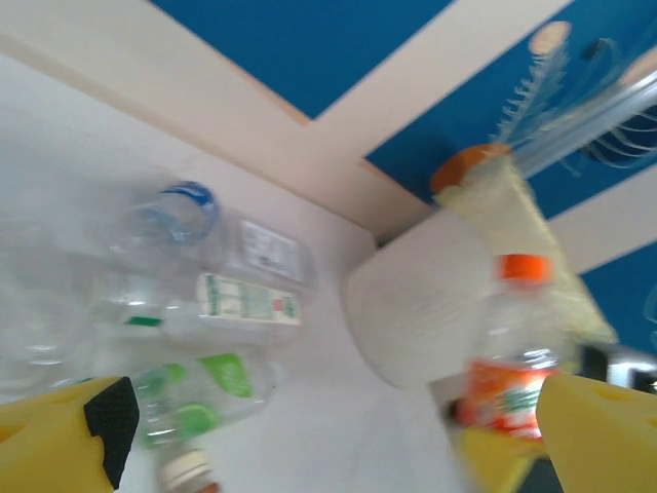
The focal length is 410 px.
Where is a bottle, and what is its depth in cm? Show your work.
Position in the image: (518, 344)
Endpoints: (497, 429), (541, 256)
Apparent size = √((541 - 497)² + (429 - 256)²) = 179 px
Physical size ≈ 11.2 cm
Depth = focal length × physical size / apparent size = 410 × 11.2 / 179 = 25.7 cm
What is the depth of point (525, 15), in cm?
51.0
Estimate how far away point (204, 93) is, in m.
0.491
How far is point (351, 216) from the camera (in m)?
0.807
